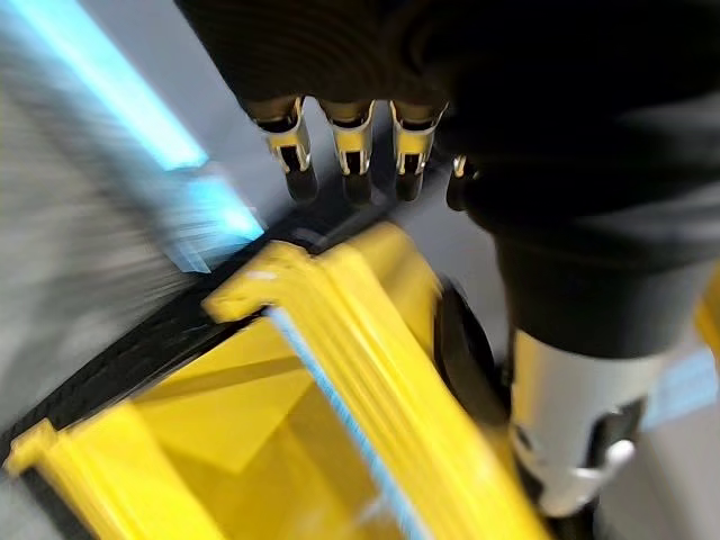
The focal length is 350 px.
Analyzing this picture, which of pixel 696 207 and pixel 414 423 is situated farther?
pixel 414 423

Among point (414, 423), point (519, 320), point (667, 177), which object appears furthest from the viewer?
point (414, 423)

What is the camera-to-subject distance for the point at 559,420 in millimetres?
81

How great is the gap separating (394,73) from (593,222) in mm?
55

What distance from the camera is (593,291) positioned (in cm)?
6.0

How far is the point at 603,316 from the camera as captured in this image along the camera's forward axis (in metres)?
0.062

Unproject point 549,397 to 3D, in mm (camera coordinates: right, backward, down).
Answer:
(40, -79, 24)

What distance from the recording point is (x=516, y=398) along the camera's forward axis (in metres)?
0.090

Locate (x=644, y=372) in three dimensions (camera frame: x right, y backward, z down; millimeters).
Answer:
(55, -71, 17)

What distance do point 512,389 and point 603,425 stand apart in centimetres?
2.1

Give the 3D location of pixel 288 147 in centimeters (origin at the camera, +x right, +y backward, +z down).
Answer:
(-3.4, -15.2, -6.1)

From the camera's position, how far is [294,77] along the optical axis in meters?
0.087

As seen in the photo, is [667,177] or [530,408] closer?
[667,177]

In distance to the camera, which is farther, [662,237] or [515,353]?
[515,353]

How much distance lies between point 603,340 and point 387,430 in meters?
0.144

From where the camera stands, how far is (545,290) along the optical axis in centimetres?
6.8

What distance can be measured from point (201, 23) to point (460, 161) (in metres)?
0.092

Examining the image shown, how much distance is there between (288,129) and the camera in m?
0.139

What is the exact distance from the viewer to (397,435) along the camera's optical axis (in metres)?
0.190

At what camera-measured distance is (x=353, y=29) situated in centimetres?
7.0

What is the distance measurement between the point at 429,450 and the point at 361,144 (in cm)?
16.9

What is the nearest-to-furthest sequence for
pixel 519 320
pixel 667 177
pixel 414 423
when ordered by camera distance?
pixel 667 177 → pixel 519 320 → pixel 414 423
